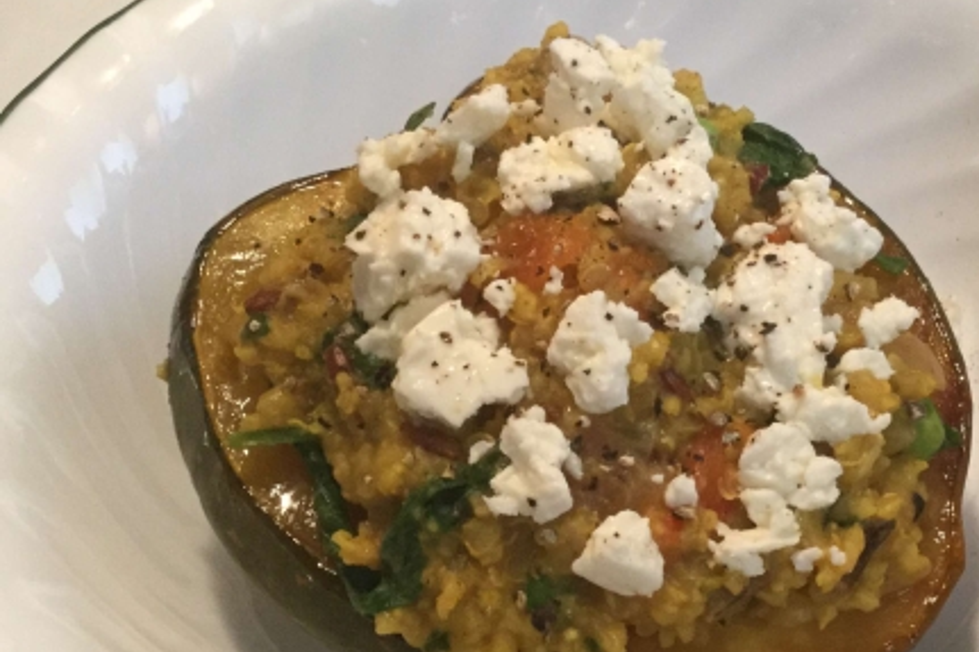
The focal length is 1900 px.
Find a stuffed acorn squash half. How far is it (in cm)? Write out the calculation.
Position in the image: (578, 407)
Opposite edges: (176, 312), (959, 503)
Apparent size = √((959 - 176)² + (503 - 312)²) = 806 px
Actual size ≈ 12.0 cm
Depth = focal length × actual size / apparent size = 1900 × 12.0 / 806 = 28.3 cm
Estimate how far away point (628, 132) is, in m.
0.295
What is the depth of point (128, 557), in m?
0.303
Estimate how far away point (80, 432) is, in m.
0.308
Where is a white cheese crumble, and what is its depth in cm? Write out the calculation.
Position in the image: (621, 96)
Opposite edges: (550, 67), (707, 135)
Apparent size = √((707 - 550)² + (135 - 67)²) = 171 px
Actual size ≈ 2.6 cm
Depth = focal length × actual size / apparent size = 1900 × 2.6 / 171 = 28.9 cm
